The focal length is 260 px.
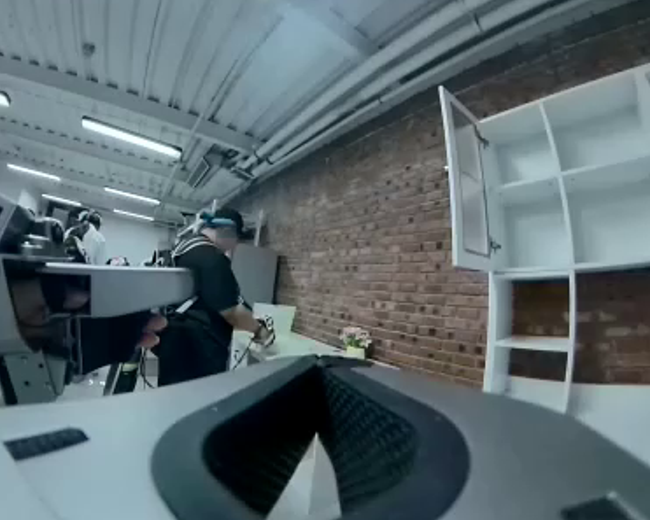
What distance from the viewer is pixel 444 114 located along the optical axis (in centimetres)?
78.8

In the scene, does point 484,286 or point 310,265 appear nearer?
point 484,286

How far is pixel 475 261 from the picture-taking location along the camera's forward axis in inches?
31.72

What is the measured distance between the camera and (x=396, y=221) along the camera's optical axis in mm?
1655

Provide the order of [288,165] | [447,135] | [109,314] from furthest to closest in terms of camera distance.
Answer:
[288,165] > [447,135] > [109,314]

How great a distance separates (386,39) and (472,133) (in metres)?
1.219

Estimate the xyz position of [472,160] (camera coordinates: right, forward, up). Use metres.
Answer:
(0.557, 0.875, 0.361)

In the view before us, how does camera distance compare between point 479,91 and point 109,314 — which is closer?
point 109,314

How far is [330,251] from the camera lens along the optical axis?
2134 millimetres

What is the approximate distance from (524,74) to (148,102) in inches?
128.27

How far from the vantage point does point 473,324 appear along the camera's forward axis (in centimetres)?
122.1

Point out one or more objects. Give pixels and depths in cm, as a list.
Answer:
- door (468, 181): 82.8 cm

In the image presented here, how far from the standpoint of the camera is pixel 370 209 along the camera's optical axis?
72.73 inches

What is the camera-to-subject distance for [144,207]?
15.638 feet

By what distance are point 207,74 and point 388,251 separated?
2153mm

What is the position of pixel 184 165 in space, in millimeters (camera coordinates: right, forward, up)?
(-2299, 3812, 1501)

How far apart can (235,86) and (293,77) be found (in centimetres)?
58.3

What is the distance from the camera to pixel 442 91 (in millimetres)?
793
